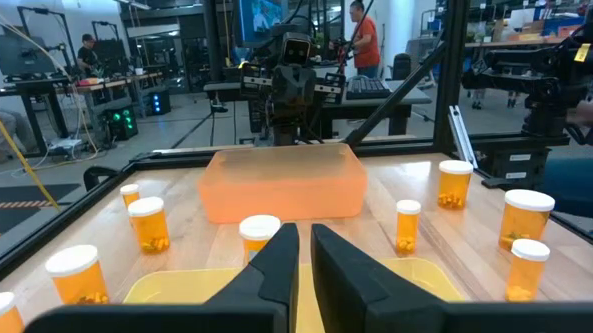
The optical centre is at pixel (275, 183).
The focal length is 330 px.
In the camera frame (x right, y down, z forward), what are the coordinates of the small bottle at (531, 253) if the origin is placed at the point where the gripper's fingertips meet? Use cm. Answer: 21.2, 4.2, 16.8
